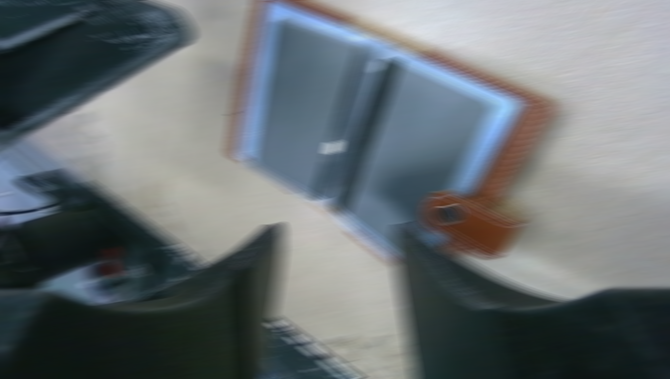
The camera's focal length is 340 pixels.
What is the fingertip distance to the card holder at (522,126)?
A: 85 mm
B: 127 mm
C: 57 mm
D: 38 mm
A
